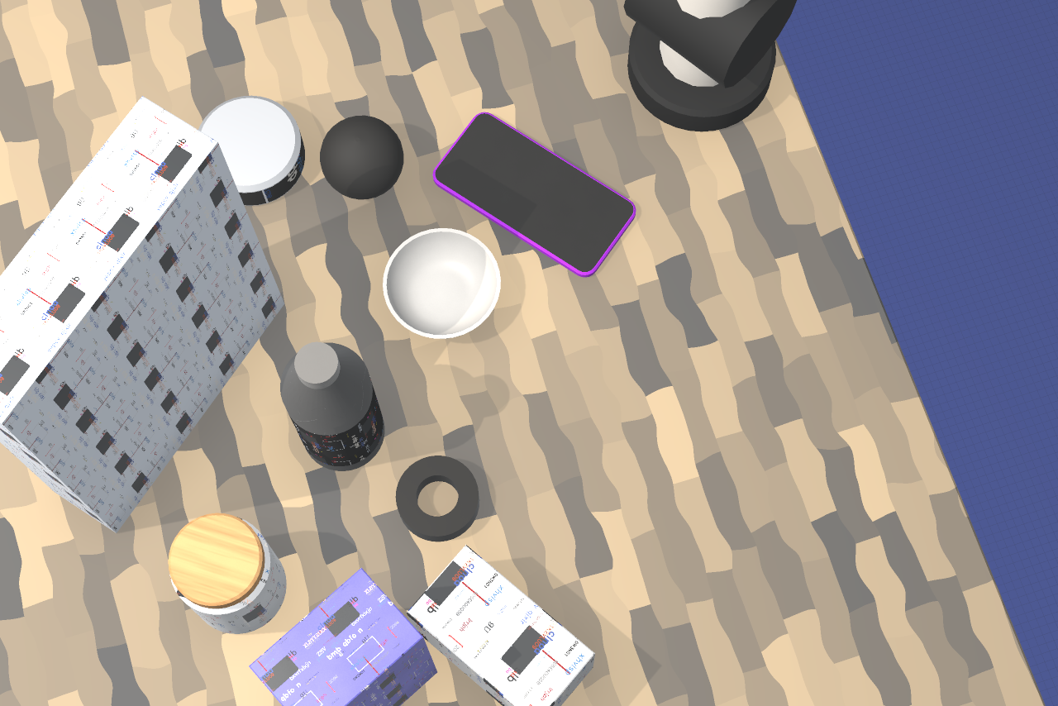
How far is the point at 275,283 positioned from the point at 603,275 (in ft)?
0.852

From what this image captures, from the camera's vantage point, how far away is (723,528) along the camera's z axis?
1.366 metres

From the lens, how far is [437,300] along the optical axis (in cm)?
142.2

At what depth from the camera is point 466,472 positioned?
1.362 meters

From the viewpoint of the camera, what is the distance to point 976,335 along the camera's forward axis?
7.105 feet

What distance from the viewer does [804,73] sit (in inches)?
89.69

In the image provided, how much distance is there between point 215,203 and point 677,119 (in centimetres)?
43.0

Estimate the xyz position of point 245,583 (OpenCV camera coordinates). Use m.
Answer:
(-0.197, 0.160, 1.247)

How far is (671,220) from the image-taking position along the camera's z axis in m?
1.446

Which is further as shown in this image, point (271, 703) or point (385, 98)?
point (385, 98)

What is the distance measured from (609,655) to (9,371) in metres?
0.497

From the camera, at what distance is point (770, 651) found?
1336mm

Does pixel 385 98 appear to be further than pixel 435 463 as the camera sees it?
Yes

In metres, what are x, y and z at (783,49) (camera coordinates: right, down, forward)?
(0.325, -0.387, 2.289)

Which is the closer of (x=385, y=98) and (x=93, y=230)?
(x=93, y=230)

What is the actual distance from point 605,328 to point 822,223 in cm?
19.6

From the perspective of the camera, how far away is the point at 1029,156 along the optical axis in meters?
2.238
